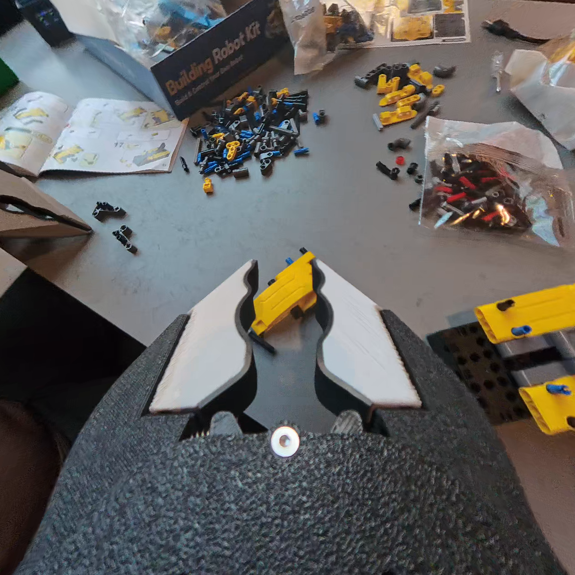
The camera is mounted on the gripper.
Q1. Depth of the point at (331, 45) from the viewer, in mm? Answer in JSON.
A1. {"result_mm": 295}

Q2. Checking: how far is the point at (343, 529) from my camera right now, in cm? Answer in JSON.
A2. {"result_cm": 4.0}

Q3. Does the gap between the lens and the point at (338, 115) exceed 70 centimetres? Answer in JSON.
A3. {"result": false}

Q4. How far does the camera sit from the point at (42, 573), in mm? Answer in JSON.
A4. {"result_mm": 38}

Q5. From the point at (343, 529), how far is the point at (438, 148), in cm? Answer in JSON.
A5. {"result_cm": 26.2}

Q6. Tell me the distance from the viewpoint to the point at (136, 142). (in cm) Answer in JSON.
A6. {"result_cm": 30.3}

